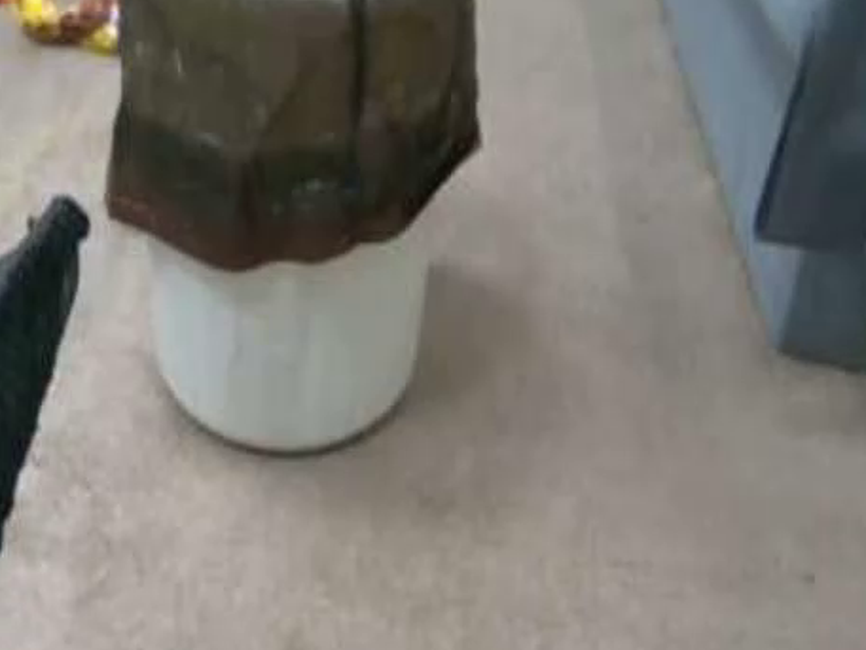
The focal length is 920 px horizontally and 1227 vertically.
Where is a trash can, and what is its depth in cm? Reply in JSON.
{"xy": [302, 162], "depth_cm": 52.1}
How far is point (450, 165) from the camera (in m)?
0.587
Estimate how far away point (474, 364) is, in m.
0.710
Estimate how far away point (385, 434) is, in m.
0.645
